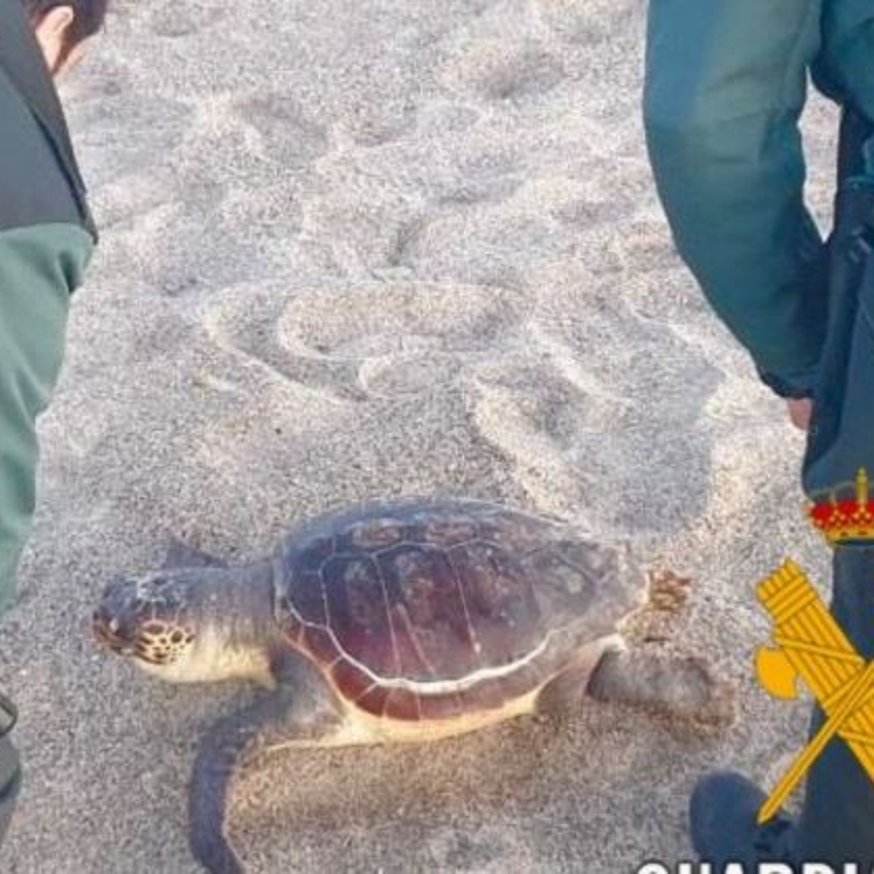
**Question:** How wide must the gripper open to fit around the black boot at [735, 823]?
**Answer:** 0.11 meters.

